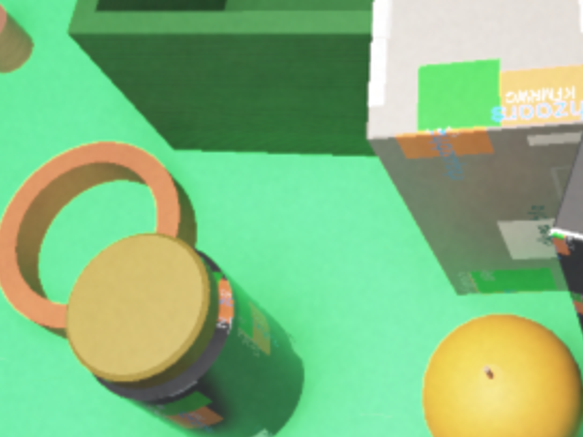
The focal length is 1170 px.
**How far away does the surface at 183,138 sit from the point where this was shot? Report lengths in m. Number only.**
0.607

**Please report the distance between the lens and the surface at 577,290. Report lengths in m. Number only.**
0.341

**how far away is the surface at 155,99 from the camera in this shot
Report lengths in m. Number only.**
0.569

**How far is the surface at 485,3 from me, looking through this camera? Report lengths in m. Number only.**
0.405

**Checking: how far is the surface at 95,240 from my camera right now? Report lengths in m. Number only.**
0.618

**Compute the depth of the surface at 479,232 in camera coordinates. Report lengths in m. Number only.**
0.470

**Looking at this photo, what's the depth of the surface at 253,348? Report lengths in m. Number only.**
0.486

